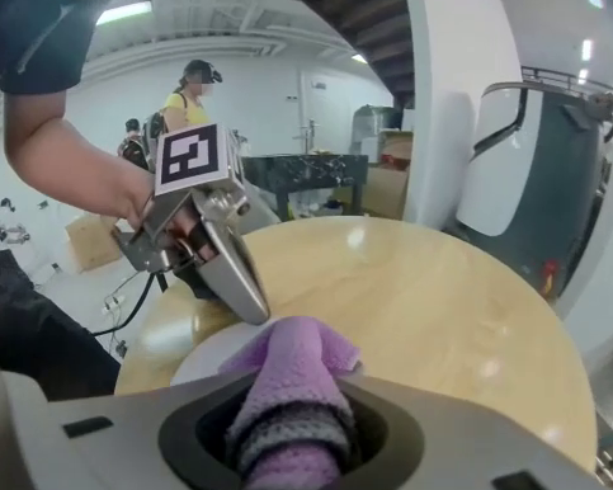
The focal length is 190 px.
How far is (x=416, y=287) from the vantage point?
23.5cm

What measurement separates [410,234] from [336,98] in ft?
13.028

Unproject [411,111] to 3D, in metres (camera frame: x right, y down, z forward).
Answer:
(0.885, -1.139, 1.387)

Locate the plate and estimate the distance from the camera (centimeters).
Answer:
[204, 354], 14.4 centimeters

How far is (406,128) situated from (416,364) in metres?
1.877

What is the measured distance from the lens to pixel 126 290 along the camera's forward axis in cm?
123.1

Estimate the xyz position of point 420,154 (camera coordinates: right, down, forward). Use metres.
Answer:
(0.559, -0.455, 0.856)

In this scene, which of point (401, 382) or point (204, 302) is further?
point (204, 302)

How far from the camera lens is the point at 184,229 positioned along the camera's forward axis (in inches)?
6.30

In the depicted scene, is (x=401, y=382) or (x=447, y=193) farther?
(x=447, y=193)

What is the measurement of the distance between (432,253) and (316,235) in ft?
0.708

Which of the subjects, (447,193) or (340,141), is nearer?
(447,193)

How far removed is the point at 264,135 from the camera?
116.00 inches

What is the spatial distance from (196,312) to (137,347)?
0.080m

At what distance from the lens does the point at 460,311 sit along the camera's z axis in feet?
0.634

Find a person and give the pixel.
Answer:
(192, 92)

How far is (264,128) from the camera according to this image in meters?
2.902

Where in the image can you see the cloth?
(288,389)

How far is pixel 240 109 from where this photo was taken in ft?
8.542

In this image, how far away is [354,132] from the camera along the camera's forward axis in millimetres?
2099
